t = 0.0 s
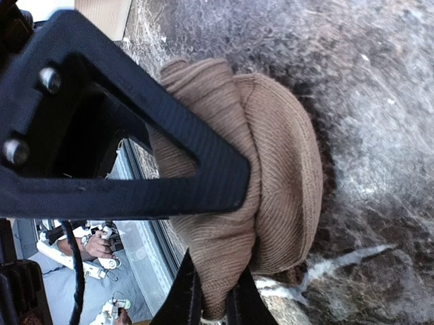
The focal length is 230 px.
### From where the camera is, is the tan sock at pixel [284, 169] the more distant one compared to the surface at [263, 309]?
Yes

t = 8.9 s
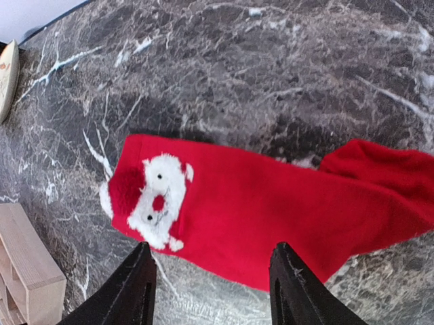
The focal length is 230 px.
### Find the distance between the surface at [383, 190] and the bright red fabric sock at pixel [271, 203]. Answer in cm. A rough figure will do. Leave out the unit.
5

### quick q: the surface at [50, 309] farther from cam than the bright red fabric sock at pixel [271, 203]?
Yes

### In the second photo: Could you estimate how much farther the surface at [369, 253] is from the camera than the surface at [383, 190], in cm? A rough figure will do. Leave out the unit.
3

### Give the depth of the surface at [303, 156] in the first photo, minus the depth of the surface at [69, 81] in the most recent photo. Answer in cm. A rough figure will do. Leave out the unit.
-16

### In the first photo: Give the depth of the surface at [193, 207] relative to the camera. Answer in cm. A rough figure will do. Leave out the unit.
6

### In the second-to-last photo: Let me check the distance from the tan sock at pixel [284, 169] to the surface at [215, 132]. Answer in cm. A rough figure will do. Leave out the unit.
2

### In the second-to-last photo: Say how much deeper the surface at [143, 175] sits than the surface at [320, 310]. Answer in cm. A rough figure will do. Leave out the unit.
16

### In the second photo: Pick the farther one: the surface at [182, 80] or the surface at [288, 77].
surface at [182, 80]

